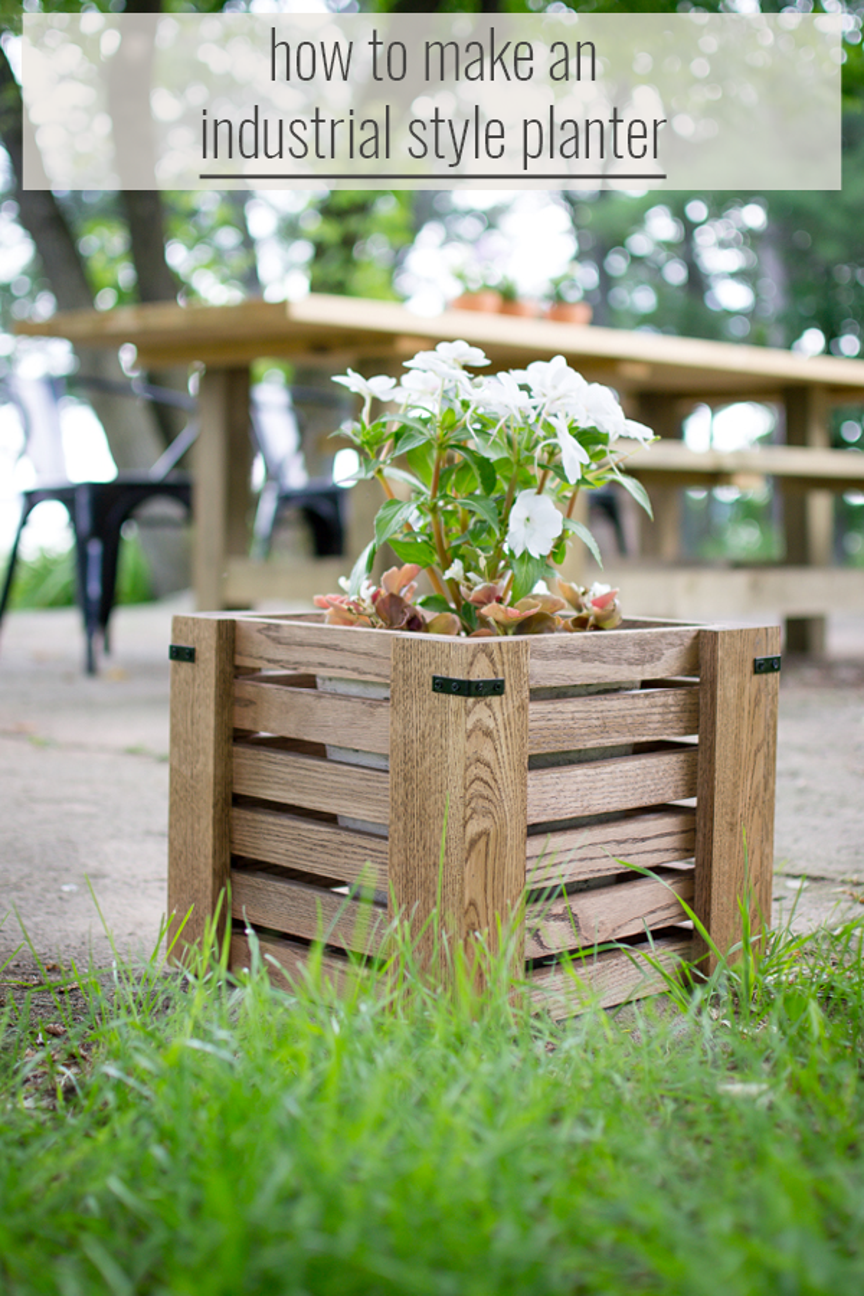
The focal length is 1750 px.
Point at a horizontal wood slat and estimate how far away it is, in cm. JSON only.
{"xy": [611, 785], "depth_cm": 165.7}
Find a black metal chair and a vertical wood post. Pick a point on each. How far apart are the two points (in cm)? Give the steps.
Black metal chair: at (293, 471), depth ~ 443.3 cm
Vertical wood post: at (200, 775), depth ~ 174.6 cm
Offset across the image ~ 58.5 cm
Depth offset = 443.3 - 174.6 = 268.7 cm
Total distance = sqrt(offset across the image**2 + depth offset**2) = sqrt(58.5**2 + 268.7**2) = 275.0 cm
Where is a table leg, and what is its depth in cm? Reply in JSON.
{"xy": [807, 511], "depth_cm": 437.3}
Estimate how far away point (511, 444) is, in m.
1.711
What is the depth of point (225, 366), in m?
3.748
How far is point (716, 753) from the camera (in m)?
1.710
